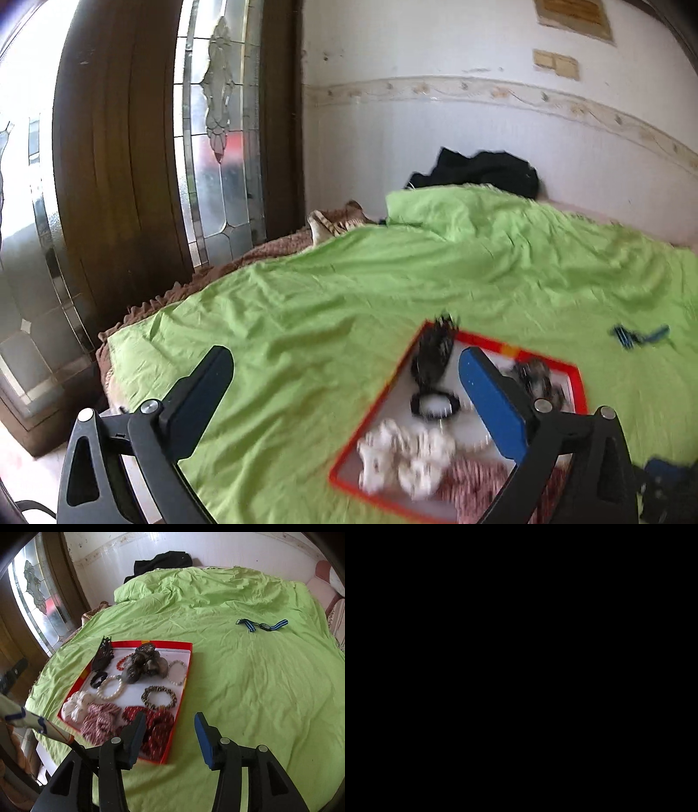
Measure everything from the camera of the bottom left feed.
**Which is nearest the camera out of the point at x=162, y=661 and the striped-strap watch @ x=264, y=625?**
The point at x=162, y=661

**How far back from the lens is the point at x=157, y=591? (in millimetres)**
About 523 mm

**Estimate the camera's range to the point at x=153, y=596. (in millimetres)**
About 493 mm

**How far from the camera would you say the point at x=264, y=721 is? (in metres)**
About 0.184 m

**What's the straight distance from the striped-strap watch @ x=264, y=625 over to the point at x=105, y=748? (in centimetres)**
About 53.7 cm

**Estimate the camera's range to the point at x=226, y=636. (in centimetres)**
About 33.8 cm

